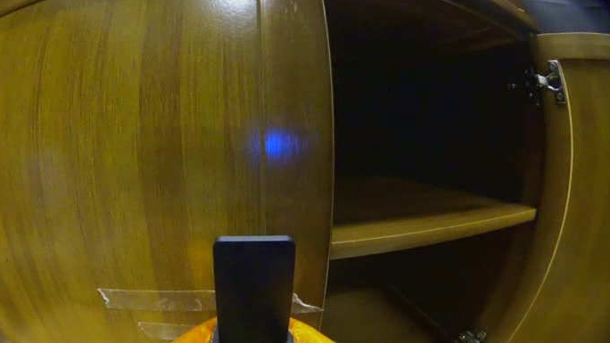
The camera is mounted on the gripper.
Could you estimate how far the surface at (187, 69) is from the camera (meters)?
Roughly 0.122 m.

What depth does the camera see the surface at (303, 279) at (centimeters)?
Roughly 14.5 cm.

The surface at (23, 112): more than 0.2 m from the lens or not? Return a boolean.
False

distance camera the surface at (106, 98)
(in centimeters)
Roughly 11.0 cm.

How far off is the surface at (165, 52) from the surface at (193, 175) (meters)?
Roughly 0.073 m.

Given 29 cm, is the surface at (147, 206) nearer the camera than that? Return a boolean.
True

